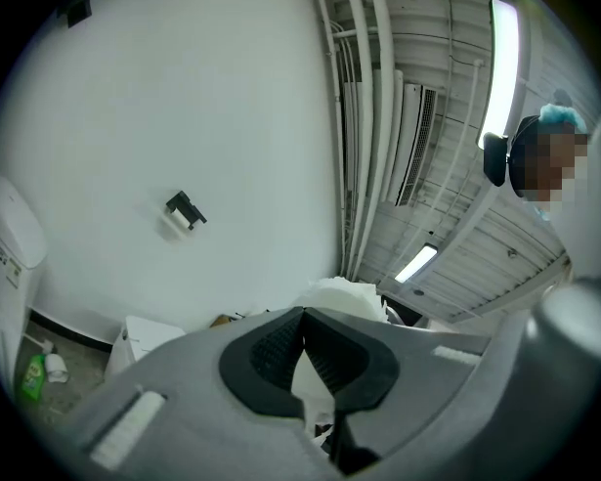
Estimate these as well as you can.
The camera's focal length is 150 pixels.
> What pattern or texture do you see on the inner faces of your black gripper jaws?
The inner faces of the black jaws have a fine, ridged, grid-like texture.
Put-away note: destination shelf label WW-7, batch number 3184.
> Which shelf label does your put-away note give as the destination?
The destination shelf label is WW-7.
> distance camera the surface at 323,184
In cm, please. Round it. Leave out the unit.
173
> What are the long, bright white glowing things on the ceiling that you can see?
They are ceiling light fixtures.
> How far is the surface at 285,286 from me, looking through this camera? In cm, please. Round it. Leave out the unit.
204
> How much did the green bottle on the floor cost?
Can't tell from the photo.
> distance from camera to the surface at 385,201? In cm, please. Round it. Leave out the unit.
216
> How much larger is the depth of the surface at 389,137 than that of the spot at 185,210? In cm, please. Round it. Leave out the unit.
46
